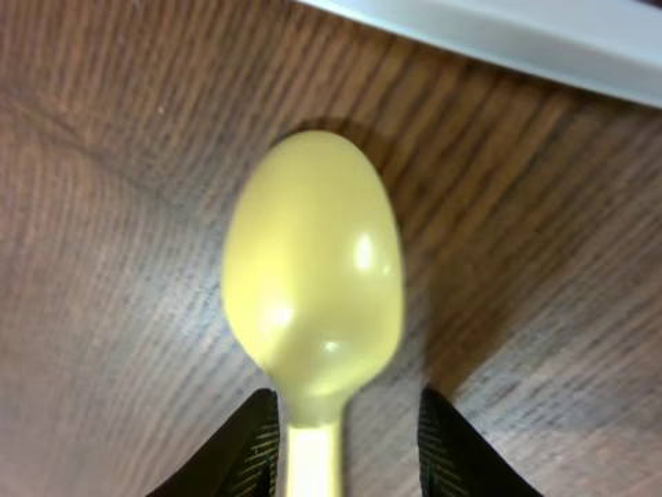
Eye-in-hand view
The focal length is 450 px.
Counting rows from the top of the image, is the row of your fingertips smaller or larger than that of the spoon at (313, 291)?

Larger

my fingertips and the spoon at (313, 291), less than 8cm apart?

Yes

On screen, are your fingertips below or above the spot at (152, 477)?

Above

